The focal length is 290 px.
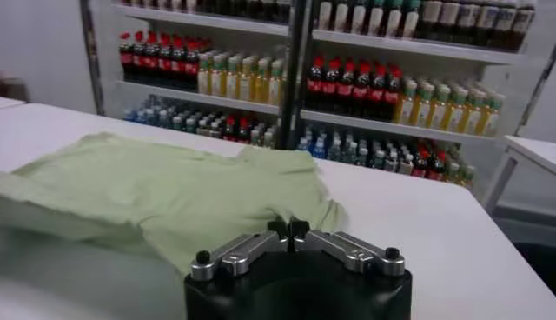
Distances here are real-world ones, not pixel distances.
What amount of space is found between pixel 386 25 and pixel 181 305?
132.3 cm

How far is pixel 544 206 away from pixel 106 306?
2597mm

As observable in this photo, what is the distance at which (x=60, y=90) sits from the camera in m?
2.248

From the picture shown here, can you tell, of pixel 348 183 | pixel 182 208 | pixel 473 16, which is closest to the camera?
pixel 182 208

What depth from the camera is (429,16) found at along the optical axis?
1.193 m

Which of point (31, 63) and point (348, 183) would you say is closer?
point (348, 183)

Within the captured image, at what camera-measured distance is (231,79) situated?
1.414 meters

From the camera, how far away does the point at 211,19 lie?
4.258 feet

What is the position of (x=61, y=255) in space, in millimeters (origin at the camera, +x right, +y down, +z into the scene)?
(-273, 114, 354)

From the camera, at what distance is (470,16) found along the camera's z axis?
116.1cm

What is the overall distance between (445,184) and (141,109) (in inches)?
62.28

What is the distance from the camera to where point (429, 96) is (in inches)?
50.42

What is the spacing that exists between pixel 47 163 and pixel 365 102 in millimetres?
1206

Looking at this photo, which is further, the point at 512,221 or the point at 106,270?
the point at 512,221

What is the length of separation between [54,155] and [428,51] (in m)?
1.326

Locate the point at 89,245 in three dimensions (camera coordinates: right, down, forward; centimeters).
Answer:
(-24.9, 10.7, 37.2)

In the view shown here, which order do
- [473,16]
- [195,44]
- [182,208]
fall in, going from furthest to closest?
[195,44]
[473,16]
[182,208]

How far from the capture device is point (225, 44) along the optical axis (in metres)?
1.621

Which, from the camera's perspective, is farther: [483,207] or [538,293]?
[483,207]

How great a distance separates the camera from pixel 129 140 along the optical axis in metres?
0.654

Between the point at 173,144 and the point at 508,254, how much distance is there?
68.3cm

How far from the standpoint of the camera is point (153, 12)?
134.2 cm

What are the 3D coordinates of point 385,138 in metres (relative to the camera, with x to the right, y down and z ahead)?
(0.576, -0.136, 1.592)
